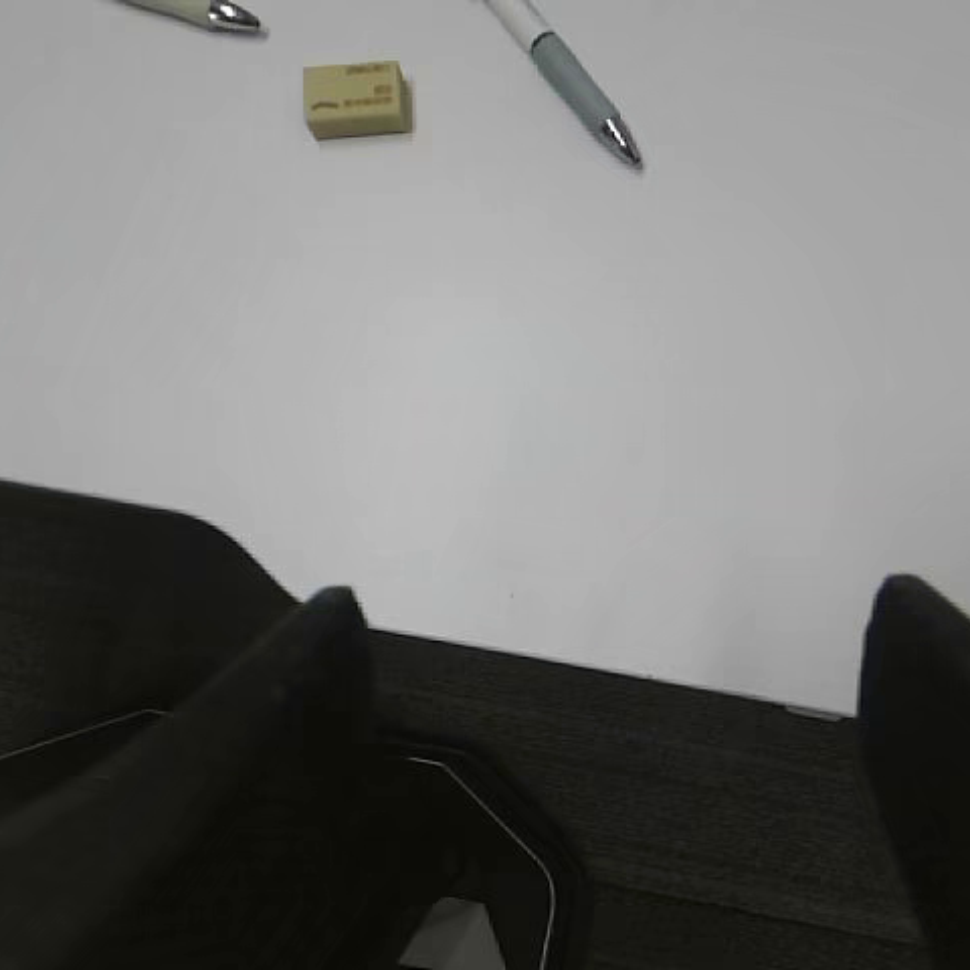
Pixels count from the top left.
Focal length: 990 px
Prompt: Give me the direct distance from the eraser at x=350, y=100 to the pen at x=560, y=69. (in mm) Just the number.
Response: 70

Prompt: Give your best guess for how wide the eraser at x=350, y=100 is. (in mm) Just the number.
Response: 23

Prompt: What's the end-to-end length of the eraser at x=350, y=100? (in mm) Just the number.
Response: 34

